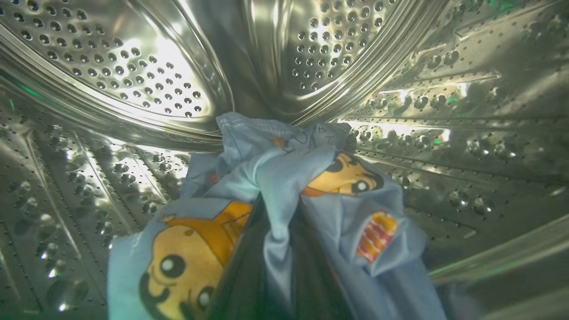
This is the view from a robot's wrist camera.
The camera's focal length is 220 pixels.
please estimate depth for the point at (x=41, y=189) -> 0.172 m
